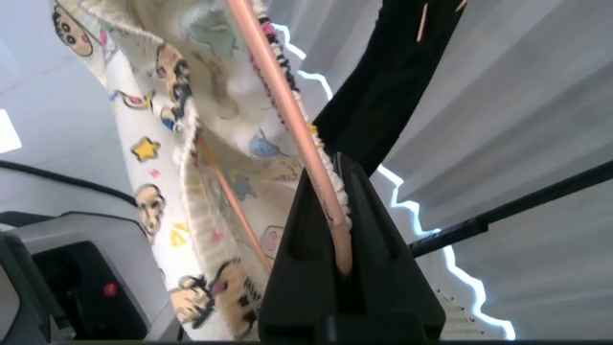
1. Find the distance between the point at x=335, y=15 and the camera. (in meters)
1.352 meters
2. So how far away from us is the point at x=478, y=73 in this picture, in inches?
39.6 inches
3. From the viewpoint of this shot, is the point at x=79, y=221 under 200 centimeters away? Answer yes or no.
Yes
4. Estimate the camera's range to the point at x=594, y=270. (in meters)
1.006 meters
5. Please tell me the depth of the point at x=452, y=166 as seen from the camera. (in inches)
48.6 inches
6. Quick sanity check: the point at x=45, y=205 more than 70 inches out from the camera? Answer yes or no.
No
